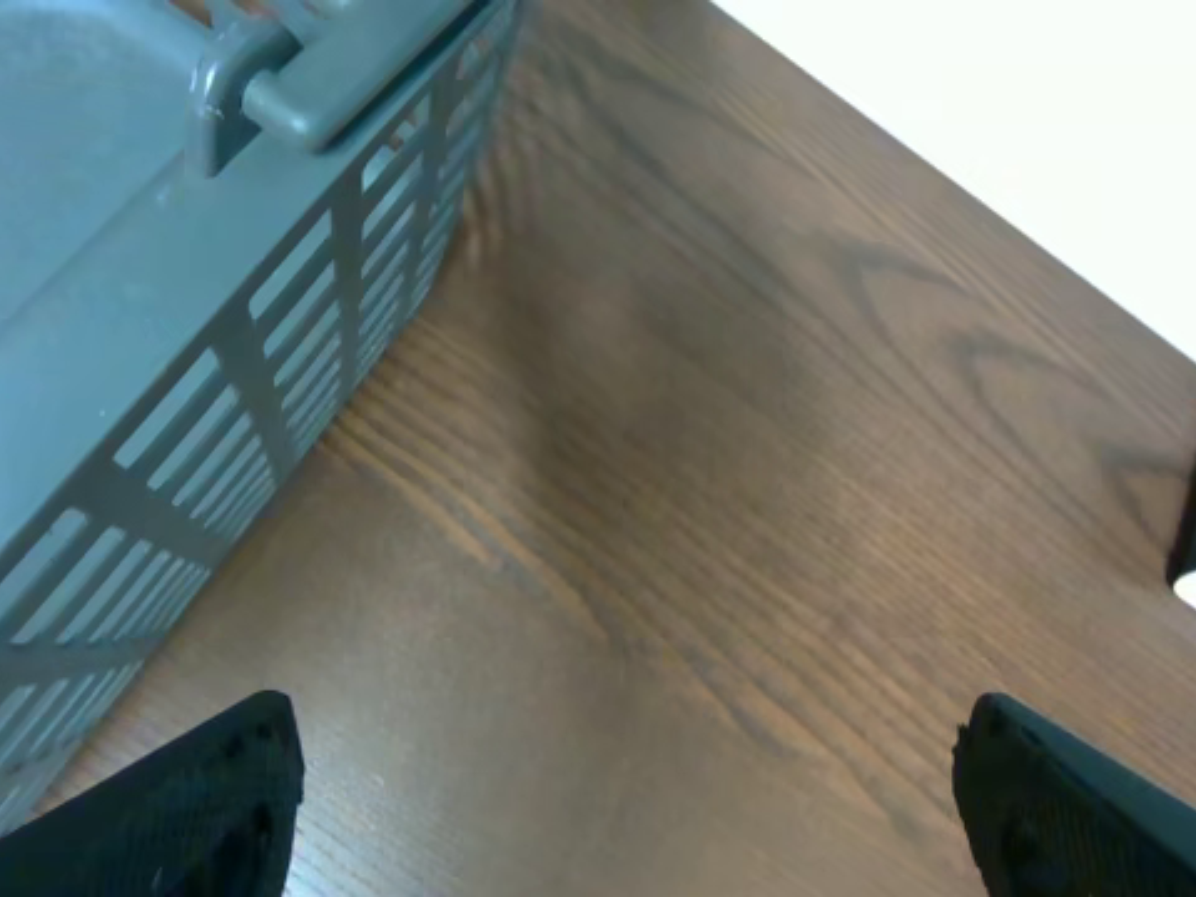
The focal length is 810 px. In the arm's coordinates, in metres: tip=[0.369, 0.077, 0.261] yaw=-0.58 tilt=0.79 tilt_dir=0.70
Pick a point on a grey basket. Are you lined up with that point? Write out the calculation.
Grey basket: at (178, 185)
Going straight down, the gripper lands at: (443, 705)
Error right in the image: about -0.057 m
Error up in the image: about 0.063 m
Image right, in the arm's axes = (cos(yaw), sin(yaw)) = (cos(-0.58), sin(-0.58)) = (0.836, -0.548)
Image up, in the arm's axes = (-sin(yaw), cos(yaw)) = (0.548, 0.836)
Move = error right * image right + error up * image up = -0.057 * (0.836, -0.548) + 0.063 * (0.548, 0.836) = (-0.013, 0.084) m
Goal = tip + move = (0.369, 0.077) + (-0.013, 0.084) = (0.356, 0.161) m
Length of the move = sqrt((-0.013)^2 + 0.084^2) = 0.085 m
Lined up (within 0.02 m)? 0.085 >= 0.02, so no
